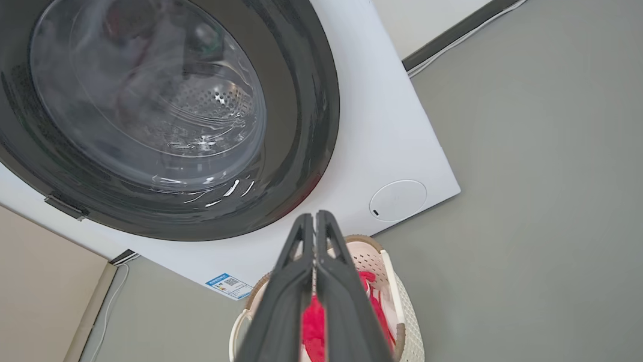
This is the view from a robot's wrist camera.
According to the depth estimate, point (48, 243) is 1457 mm from the camera.
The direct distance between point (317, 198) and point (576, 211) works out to 440 mm.
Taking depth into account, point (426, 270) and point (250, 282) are 429 mm apart.
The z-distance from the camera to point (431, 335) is 486 mm.
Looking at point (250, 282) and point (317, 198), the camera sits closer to point (317, 198).
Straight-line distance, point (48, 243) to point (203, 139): 1600 mm.
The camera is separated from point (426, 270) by 571 mm.
